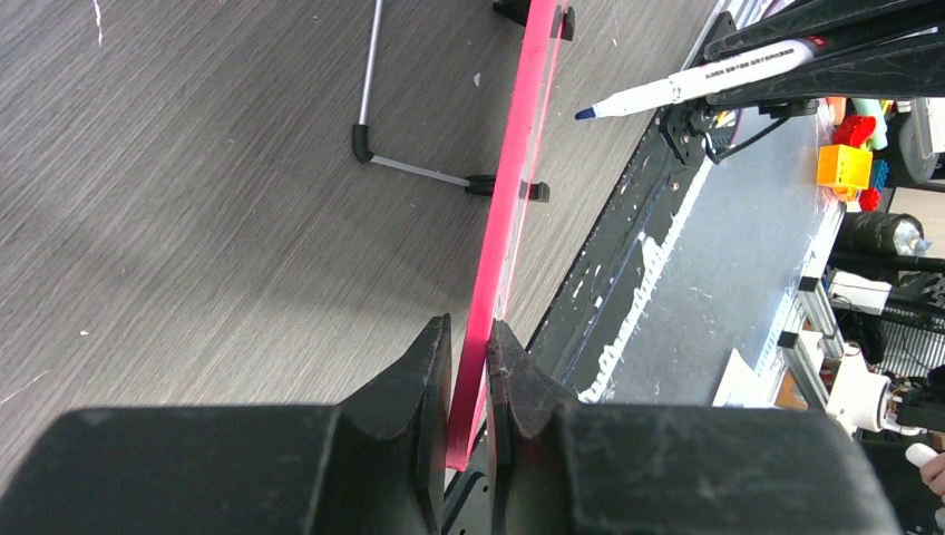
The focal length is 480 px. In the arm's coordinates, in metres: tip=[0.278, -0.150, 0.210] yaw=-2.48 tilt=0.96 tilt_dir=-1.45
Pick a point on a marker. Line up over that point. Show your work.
Marker: pixel (772, 60)
Spot straight below the gripper: (287, 275)
Gap right in the image ≈ 0.094 m
Gap up in the image ≈ 0.087 m
Image right, in the arm's axes = (cos(yaw), sin(yaw)) = (cos(-2.48), sin(-2.48)) = (-0.789, -0.614)
Image up, in the arm's axes = (-sin(yaw), cos(yaw)) = (0.614, -0.789)
Move = gap right × image right + gap up × image up = 0.094 × (-0.789, -0.614) + 0.087 × (0.614, -0.789) = (-0.021, -0.126) m
Target = tip + move = (0.278, -0.150) + (-0.021, -0.126) = (0.257, -0.276) m
Distance to move = √((-0.021)² + (-0.126)²) = 0.128 m
Lined up before moving (within 0.02 m)? 0.128 ≥ 0.02, so no
